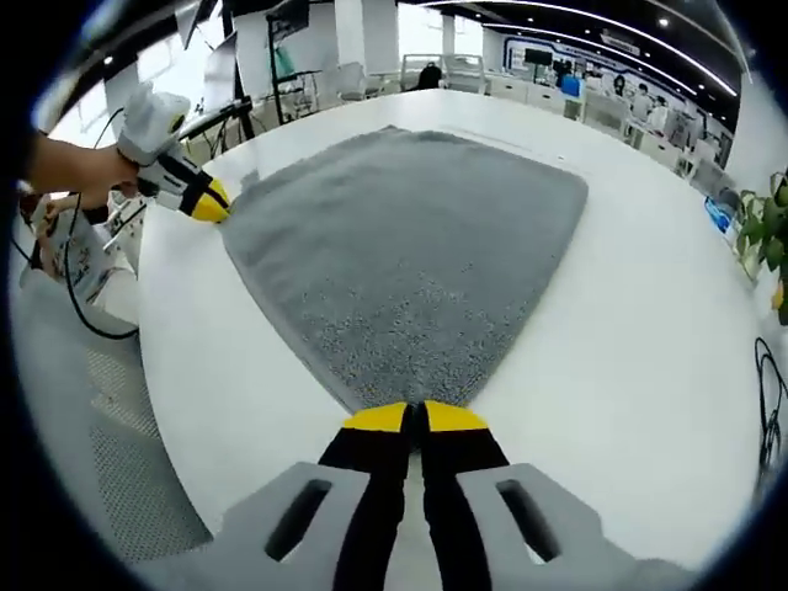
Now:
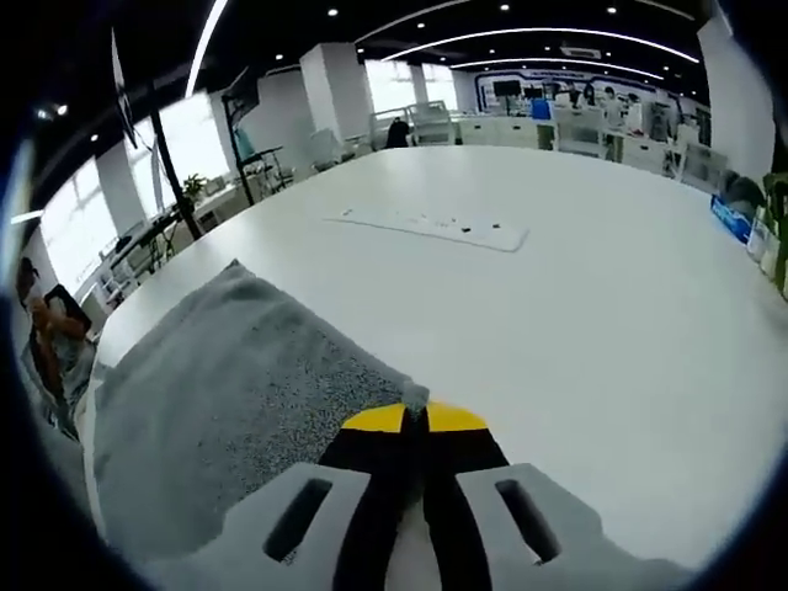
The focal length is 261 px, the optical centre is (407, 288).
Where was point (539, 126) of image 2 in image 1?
[568, 100]
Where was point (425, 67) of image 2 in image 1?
[457, 19]
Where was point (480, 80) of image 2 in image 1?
[510, 43]
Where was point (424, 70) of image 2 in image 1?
[455, 22]
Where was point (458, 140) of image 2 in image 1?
[486, 95]
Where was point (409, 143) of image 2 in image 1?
[440, 87]
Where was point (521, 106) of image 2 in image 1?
[546, 76]
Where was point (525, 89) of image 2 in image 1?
[554, 61]
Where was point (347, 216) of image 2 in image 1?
[457, 127]
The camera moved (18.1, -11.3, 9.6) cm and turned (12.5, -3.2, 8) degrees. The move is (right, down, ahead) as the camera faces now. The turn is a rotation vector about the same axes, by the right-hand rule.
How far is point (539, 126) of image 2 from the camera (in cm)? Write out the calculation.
Match in image 1: (568, 100)
Lens distortion: too large to triangulate
Depth ≈ 178.8 cm
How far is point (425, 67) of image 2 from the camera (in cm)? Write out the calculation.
Match in image 1: (457, 19)
Lens distortion: too large to triangulate
Depth ≈ 479.4 cm
